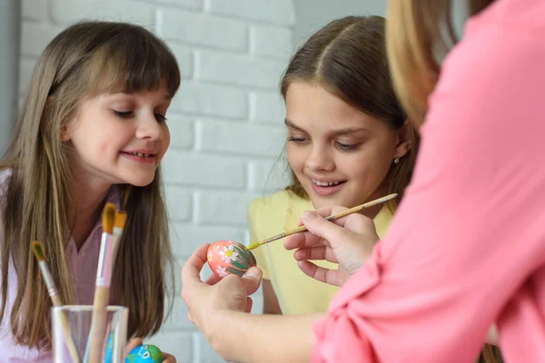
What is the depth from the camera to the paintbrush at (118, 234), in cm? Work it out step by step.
Edges: (124, 211), (113, 264)
Physical size parallel to the image plane ≈ 5.6 cm
Apparent size = sqrt((124 - 113)^2 + (264 - 211)^2) = 54 px
Focal length ≈ 710 px
Distance from the camera = focal length * physical size / apparent size = 710 * 5.6 / 54 = 73.6 cm
